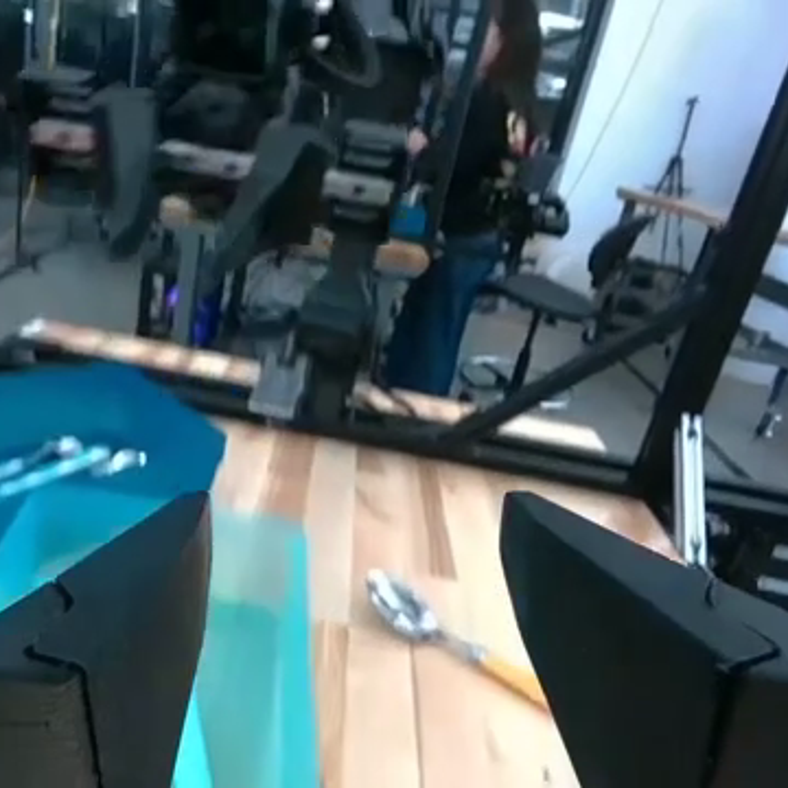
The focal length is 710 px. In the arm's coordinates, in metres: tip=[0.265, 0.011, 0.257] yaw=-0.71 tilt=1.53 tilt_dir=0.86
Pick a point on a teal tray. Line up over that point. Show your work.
Teal tray: pixel (248, 745)
Going straight down, the gripper lands: below the picture
Gap right in the picture ≈ 0.016 m
Gap up in the picture ≈ 0.195 m
Picture right, in the arm's axes = (cos(yaw), sin(yaw)) = (cos(-0.71), sin(-0.71)) = (0.758, -0.652)
Picture up, in the arm's axes = (-sin(yaw), cos(yaw)) = (0.652, 0.758)
Move = gap right × picture right + gap up × picture up = 0.016 × (0.758, -0.652) + 0.195 × (0.652, 0.758) = (0.139, 0.137) m
New position = tip + move = (0.265, 0.011) + (0.139, 0.137) = (0.404, 0.148) m
Length of the move = √(0.139² + 0.137²) = 0.195 m
Already lined up (within 0.02 m)? 0.195 ≥ 0.02, so no
